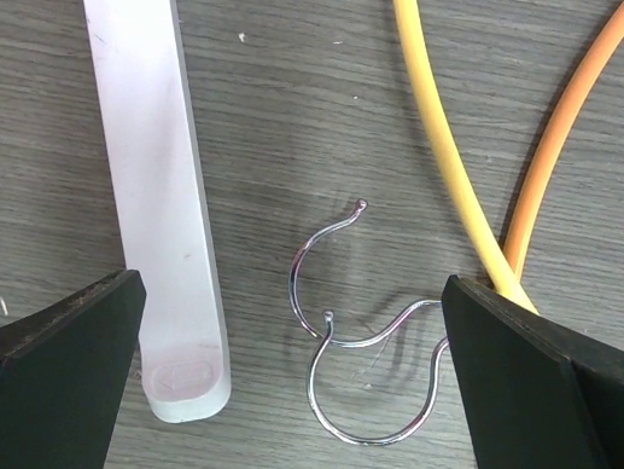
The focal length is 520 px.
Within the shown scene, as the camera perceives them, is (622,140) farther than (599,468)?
Yes

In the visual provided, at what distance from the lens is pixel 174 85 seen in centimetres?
17.6

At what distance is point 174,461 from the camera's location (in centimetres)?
20.6

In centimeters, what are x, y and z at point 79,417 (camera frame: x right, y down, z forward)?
(-4.9, 3.8, 10.8)

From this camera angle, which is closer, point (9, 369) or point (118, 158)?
point (9, 369)

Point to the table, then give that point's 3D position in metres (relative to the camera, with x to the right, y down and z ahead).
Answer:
(4, 174), at (-0.117, -0.023, 0.193)

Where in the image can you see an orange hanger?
[566, 114]

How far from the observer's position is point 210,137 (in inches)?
7.80

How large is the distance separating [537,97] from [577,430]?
15.9 cm

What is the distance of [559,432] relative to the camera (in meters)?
0.085

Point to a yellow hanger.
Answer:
[423,90]

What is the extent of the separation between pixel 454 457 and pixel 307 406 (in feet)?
0.210

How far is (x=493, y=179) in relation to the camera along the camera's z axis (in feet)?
0.677

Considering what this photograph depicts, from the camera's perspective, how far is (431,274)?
20.8cm

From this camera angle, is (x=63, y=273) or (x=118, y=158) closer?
(x=118, y=158)

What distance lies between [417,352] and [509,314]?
105 millimetres

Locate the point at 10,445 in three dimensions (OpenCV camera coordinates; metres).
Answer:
(-0.049, 0.034, 0.082)

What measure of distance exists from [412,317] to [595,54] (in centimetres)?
12.3

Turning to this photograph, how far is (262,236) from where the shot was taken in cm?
20.2

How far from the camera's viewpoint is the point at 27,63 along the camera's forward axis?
7.50 inches
